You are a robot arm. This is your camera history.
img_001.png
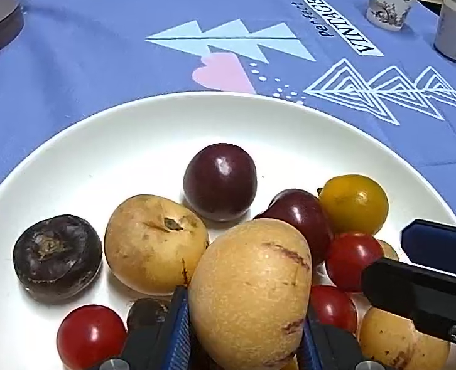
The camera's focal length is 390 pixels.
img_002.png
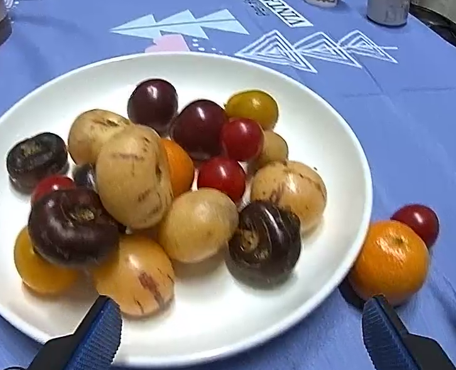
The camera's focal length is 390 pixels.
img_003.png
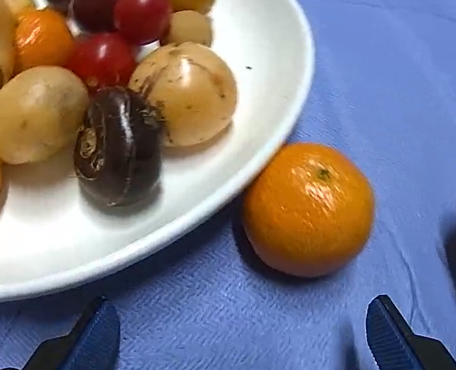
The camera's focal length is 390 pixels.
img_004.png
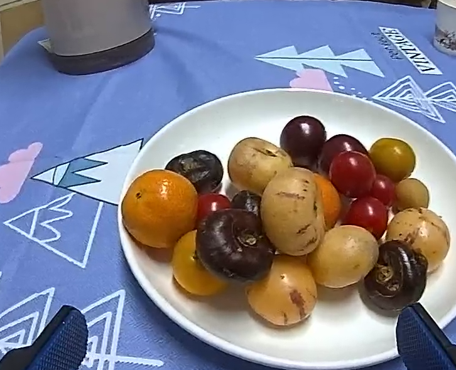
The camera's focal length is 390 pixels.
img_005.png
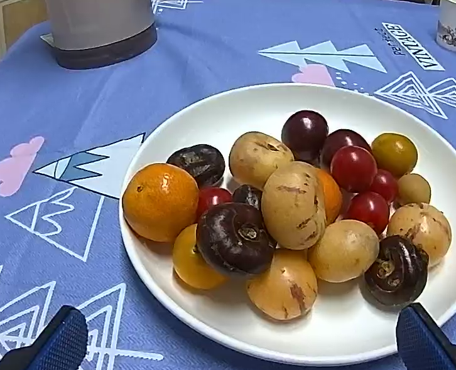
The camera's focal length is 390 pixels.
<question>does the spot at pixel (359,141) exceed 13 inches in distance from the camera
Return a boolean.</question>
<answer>False</answer>
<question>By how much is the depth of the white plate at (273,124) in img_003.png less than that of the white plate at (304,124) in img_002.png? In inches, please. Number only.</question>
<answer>5.5</answer>
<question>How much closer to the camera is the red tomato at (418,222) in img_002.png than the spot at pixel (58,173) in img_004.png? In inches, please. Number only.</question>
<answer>4.8</answer>
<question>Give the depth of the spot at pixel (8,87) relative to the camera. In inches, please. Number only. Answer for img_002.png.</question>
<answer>13.6</answer>
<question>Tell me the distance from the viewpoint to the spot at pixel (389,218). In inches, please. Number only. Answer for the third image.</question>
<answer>6.3</answer>
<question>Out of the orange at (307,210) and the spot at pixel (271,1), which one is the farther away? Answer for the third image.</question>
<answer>spot at pixel (271,1)</answer>
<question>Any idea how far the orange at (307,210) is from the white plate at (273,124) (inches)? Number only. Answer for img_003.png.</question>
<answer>1.5</answer>
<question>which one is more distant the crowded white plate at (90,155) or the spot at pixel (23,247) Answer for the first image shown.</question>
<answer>crowded white plate at (90,155)</answer>
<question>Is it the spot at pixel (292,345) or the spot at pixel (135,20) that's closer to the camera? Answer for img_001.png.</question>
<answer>spot at pixel (292,345)</answer>
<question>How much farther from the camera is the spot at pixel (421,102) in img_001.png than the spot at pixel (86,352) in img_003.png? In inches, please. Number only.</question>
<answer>9.9</answer>
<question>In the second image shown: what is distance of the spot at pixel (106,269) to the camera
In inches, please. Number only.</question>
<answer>6.6</answer>
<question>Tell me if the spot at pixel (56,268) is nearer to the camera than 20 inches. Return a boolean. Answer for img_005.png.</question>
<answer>True</answer>
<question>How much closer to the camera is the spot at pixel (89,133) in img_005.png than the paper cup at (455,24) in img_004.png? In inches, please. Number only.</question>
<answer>4.2</answer>
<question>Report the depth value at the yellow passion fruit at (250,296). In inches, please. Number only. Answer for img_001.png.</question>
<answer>3.5</answer>
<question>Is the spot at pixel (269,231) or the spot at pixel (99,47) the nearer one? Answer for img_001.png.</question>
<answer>spot at pixel (269,231)</answer>
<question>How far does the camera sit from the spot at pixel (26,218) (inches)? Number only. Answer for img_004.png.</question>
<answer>11.5</answer>
